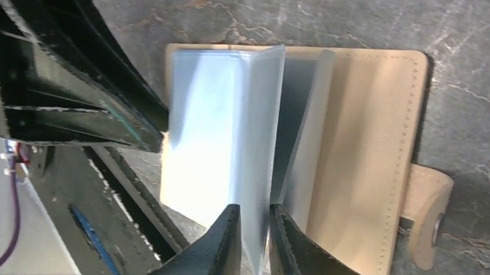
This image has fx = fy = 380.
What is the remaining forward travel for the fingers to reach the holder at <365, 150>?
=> about 21 millimetres
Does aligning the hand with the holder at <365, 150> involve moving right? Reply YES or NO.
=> YES
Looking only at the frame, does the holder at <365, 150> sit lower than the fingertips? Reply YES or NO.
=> NO
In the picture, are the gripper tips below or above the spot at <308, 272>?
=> above
